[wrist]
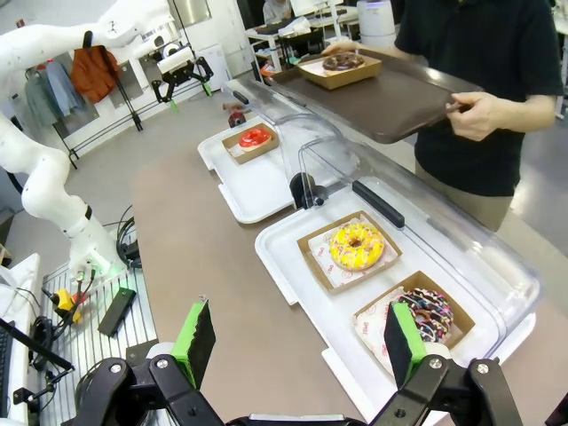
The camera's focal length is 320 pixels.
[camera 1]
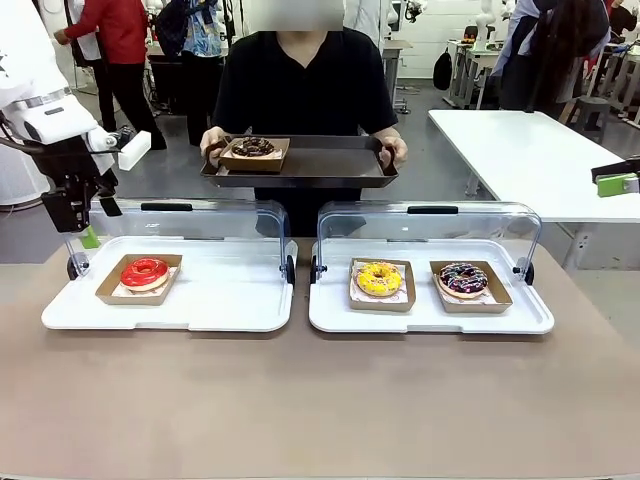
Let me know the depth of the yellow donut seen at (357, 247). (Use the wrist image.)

0.551 meters.

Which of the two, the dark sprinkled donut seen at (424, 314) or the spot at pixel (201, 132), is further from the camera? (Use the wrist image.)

The spot at pixel (201, 132).

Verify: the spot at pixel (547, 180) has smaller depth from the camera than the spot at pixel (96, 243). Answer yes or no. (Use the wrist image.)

No.

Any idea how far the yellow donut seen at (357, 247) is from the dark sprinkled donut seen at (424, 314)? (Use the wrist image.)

0.174 meters.

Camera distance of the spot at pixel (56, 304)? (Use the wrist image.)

0.736 meters.

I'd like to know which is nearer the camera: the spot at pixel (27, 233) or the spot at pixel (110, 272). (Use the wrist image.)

The spot at pixel (110, 272).

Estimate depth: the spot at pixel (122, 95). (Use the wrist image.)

3.404 meters.

